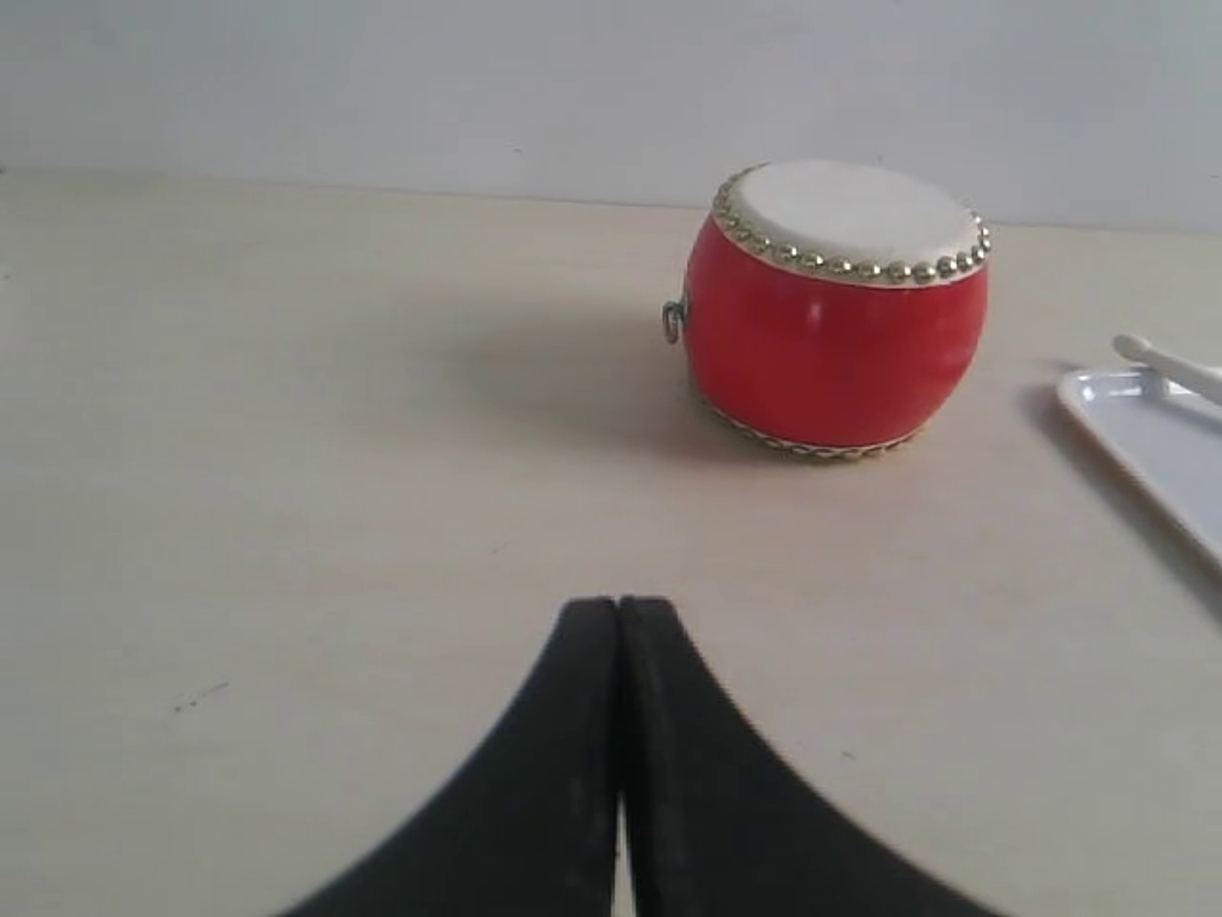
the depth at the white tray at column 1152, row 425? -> 48.3 cm.
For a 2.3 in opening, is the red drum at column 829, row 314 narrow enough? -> No.
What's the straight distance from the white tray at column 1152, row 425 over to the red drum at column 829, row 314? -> 21.5 cm.
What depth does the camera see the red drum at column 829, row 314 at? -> 38.5 cm.
